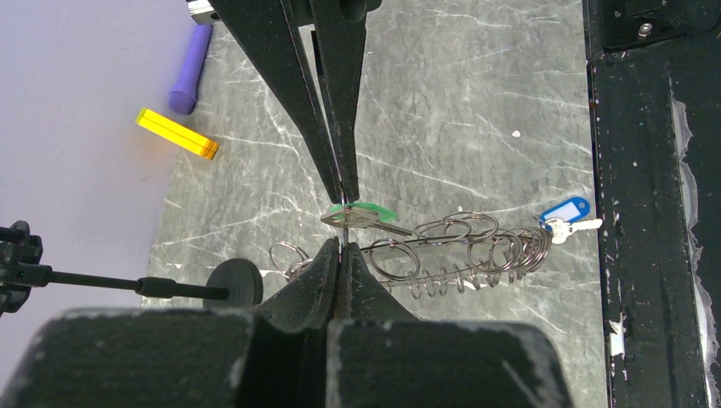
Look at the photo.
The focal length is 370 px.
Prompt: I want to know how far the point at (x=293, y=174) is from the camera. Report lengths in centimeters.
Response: 56 centimeters.

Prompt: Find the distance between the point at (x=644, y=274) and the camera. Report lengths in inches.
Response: 13 inches.

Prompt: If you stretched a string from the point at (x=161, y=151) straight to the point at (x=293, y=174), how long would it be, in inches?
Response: 13 inches.

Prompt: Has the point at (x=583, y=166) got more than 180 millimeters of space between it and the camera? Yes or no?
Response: Yes.

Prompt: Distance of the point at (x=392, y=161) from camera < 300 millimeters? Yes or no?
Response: No.

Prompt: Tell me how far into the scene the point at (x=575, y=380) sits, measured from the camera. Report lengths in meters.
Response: 0.33 meters.

